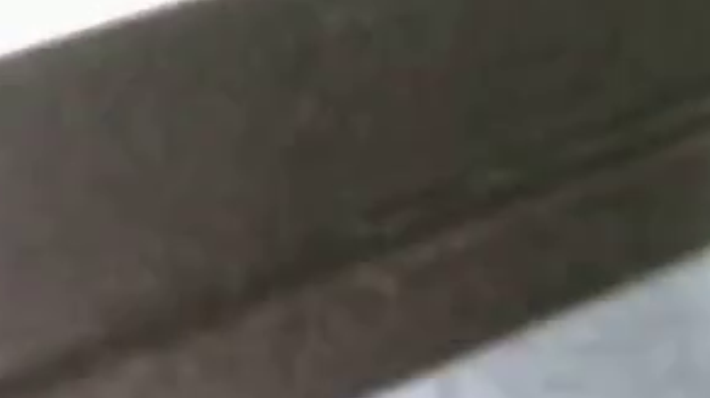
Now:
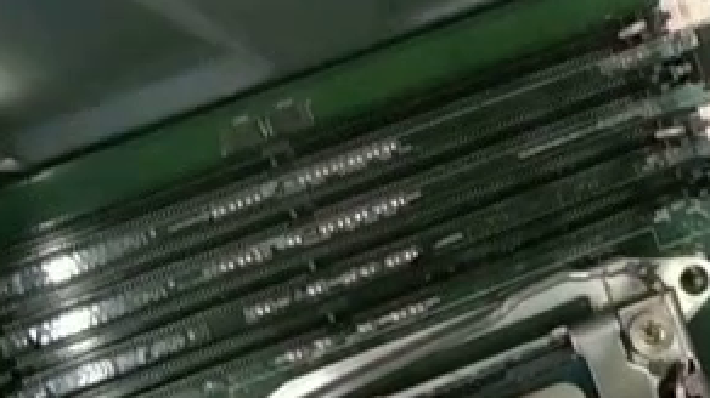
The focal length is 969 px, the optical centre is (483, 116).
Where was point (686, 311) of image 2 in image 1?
out of view
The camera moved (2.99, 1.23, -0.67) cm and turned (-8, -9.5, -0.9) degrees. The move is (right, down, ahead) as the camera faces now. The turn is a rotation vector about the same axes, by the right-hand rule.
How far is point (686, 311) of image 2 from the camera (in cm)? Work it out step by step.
Same point in image 1: out of view, so can't triangulate
Estimated depth ≈ 18.6 cm
